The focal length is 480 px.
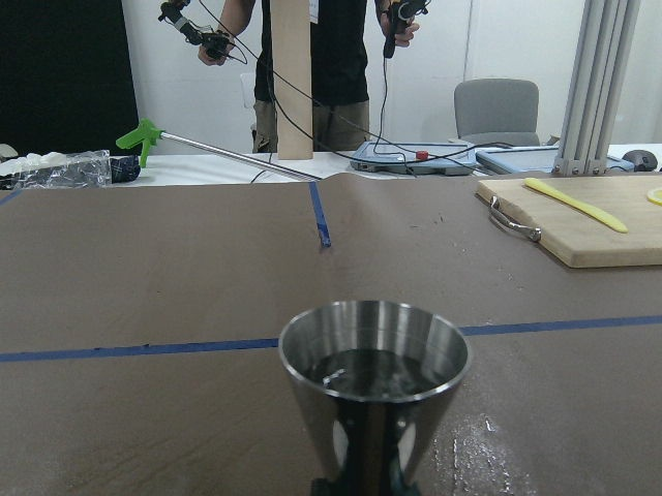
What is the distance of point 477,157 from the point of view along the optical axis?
121.5cm

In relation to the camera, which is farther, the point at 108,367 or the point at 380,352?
the point at 108,367

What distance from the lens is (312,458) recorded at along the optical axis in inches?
9.34

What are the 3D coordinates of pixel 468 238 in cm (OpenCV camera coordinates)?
(14.1, -1.3, 49.6)

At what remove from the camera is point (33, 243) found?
49.1 cm

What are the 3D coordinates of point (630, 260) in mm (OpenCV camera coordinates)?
(266, 9, 427)

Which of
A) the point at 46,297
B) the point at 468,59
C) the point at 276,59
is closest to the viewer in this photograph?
the point at 46,297

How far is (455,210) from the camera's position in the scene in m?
0.578

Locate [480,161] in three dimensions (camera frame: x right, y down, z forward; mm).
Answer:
(371, -222, 1199)

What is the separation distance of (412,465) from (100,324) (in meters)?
0.272

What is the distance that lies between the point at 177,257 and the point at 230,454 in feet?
0.837

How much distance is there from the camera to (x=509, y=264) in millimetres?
438

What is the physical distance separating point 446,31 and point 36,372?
8.488ft

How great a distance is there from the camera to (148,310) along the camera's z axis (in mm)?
368

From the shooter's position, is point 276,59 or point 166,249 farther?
point 276,59

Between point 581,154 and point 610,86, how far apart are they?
0.095 metres

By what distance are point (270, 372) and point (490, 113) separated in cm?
223.6

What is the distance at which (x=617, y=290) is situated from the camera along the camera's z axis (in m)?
0.392

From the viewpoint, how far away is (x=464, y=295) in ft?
1.268

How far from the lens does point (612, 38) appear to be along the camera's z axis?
2.005 feet

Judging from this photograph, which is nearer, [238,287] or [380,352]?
[380,352]

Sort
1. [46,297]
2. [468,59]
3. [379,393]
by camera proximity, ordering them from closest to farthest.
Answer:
[379,393] → [46,297] → [468,59]

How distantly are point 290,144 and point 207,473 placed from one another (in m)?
1.100
